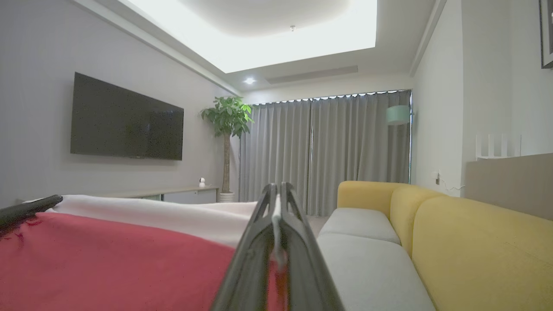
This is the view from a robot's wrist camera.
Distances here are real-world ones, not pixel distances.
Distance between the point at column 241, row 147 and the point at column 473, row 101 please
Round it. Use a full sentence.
The direct distance between the point at column 241, row 147 and the point at column 473, row 101 works out to 12 feet.
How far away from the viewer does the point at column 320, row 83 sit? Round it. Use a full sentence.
From the lens, the point at column 320, row 83 is about 12 feet away.
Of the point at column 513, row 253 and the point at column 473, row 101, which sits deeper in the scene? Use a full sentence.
Checking the point at column 513, row 253 against the point at column 473, row 101, the farther from the camera turns out to be the point at column 473, row 101.
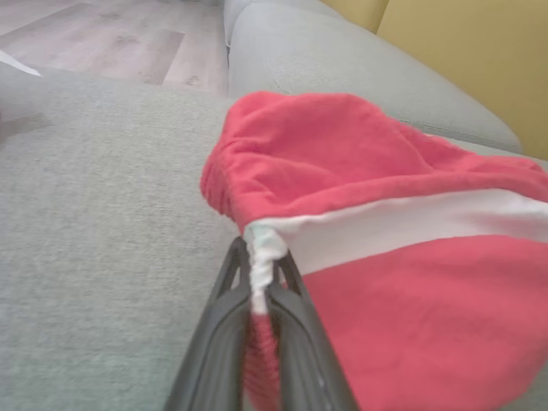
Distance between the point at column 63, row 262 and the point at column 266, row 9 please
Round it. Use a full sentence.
The direct distance between the point at column 63, row 262 and the point at column 266, row 9 works out to 4 feet.
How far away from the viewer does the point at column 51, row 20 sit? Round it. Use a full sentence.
From the lens, the point at column 51, row 20 is about 6 feet away.
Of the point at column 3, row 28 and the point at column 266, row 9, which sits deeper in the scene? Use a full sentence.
Checking the point at column 3, row 28 against the point at column 266, row 9, the farther from the camera turns out to be the point at column 3, row 28.
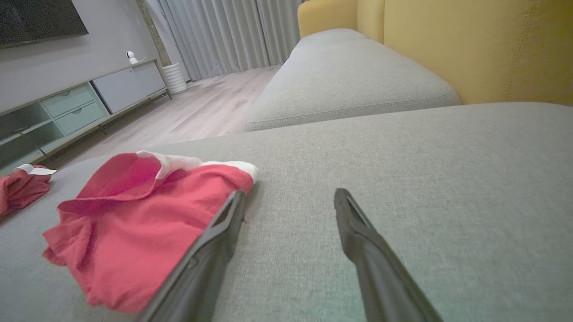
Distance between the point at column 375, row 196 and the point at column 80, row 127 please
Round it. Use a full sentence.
The direct distance between the point at column 375, row 196 and the point at column 80, row 127 works out to 8 feet.
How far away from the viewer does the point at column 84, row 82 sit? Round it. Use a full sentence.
From the lens, the point at column 84, row 82 is about 6 feet away.
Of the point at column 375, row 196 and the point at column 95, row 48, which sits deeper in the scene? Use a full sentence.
Checking the point at column 375, row 196 against the point at column 95, row 48, the farther from the camera turns out to be the point at column 95, row 48.
